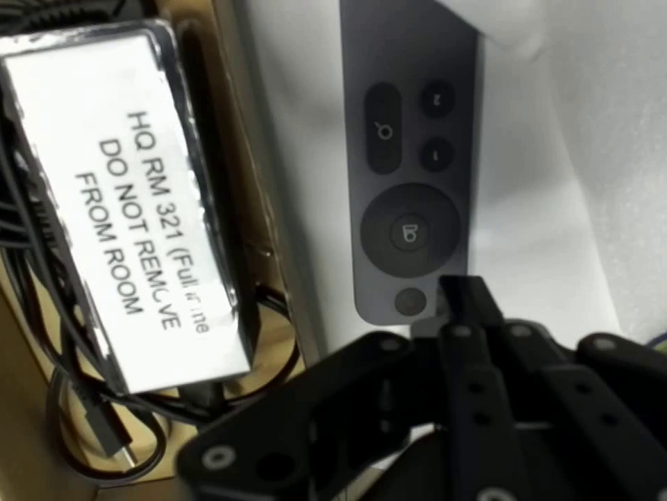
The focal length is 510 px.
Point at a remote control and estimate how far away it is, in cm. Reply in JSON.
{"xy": [413, 163], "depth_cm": 18.8}
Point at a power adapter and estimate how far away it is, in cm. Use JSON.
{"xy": [126, 209], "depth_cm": 14.3}
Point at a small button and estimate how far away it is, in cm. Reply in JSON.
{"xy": [410, 303], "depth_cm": 20.9}
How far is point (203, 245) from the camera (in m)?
0.149
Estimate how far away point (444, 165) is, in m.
0.189
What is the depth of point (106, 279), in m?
0.150
